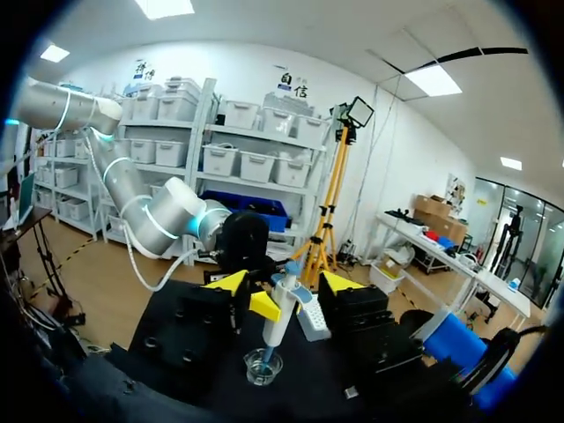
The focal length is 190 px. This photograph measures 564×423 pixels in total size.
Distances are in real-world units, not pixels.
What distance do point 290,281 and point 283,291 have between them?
0.54 inches

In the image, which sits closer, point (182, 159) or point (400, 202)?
point (182, 159)

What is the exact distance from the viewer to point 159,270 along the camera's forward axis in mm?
1391

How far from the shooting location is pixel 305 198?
214.6cm

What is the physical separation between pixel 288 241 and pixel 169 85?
2.132 metres

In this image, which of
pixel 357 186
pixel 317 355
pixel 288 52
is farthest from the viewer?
pixel 357 186

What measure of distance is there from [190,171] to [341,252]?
218.3 cm

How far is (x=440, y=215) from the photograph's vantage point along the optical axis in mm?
2541

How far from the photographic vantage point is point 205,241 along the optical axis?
0.324 meters

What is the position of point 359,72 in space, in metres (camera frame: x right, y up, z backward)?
(0.989, 1.795, -1.893)

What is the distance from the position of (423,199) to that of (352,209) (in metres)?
1.340

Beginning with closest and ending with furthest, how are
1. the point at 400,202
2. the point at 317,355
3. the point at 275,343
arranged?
the point at 275,343 < the point at 317,355 < the point at 400,202

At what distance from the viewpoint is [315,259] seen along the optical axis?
2025 millimetres

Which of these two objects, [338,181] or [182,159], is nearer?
[182,159]

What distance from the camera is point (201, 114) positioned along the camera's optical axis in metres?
1.321

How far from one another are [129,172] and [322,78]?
2.353 m

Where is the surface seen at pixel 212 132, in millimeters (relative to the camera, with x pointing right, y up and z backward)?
(-755, 756, -1717)

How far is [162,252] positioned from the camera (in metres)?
0.321

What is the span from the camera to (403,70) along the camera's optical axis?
4.690 ft

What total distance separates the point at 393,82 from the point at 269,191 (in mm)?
2276

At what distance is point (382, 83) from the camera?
1.949 meters

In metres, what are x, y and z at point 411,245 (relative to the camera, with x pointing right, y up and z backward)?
(2.136, -0.678, -2.597)

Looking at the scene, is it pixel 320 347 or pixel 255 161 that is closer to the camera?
pixel 320 347
